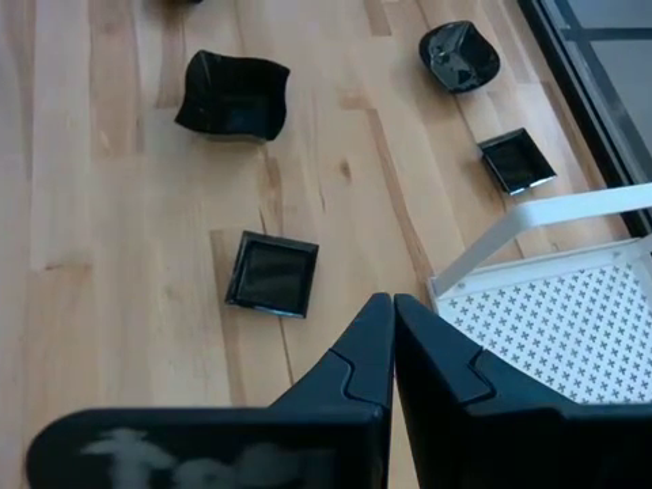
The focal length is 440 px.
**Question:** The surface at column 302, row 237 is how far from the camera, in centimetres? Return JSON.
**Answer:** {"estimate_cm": 38.1}

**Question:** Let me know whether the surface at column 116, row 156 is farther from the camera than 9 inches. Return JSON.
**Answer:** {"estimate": true}

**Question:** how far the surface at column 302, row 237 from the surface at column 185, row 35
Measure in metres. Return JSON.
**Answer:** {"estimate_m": 0.243}

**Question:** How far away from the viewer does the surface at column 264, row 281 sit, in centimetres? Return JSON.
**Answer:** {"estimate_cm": 35.4}

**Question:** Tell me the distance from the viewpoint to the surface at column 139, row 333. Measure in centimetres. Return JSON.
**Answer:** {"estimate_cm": 33.7}

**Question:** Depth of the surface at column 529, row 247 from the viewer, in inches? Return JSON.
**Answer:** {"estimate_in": 15.9}

